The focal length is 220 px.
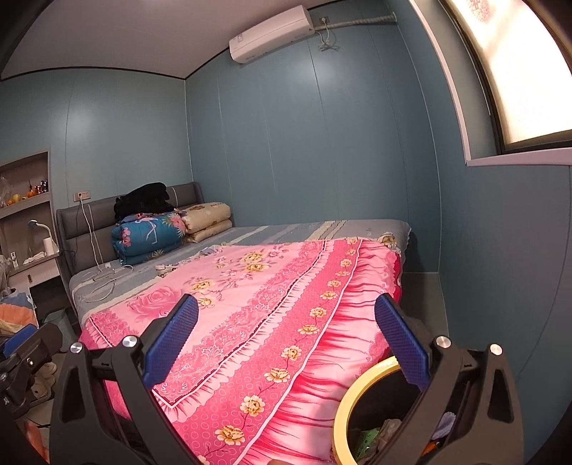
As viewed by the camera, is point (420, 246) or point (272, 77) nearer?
point (420, 246)

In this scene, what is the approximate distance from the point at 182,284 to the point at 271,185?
4.572 ft

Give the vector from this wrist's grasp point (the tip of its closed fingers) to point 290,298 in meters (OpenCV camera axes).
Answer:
(0.010, 0.186, 0.584)

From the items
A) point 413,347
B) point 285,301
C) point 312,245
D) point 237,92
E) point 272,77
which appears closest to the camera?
point 413,347

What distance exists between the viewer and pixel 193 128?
2.497 m

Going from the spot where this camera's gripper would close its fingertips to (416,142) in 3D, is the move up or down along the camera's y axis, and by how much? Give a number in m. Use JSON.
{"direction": "up", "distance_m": 0.714}

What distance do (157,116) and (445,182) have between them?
306.3cm

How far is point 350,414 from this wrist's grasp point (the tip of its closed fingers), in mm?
272

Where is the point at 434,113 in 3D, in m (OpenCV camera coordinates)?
(0.981, -0.790, 1.064)

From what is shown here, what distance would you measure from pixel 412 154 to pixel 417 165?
9.3 centimetres

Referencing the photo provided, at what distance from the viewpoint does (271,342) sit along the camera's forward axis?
519mm

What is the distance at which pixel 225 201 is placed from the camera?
248.0 cm

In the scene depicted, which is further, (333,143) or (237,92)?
(237,92)

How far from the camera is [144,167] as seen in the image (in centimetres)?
206.9

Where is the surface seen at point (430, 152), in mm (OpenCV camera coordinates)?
(1080, -597, 1320)

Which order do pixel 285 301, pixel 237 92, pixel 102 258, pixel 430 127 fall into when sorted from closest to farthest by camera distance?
pixel 285 301, pixel 430 127, pixel 102 258, pixel 237 92

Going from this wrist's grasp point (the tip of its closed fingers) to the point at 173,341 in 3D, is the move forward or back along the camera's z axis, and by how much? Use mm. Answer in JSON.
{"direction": "back", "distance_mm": 49}

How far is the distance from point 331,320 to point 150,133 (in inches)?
107.98

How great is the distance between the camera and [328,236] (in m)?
1.426

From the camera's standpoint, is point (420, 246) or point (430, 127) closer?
point (430, 127)

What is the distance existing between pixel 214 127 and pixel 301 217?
1.512 metres

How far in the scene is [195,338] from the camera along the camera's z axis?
0.556m

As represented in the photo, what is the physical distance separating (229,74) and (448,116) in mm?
2299

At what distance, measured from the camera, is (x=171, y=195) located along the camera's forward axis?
2.305 m

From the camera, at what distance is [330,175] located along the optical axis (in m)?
1.796

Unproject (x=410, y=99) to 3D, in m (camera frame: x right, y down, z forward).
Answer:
(0.948, -1.027, 1.272)

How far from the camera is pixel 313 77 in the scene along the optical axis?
1601mm
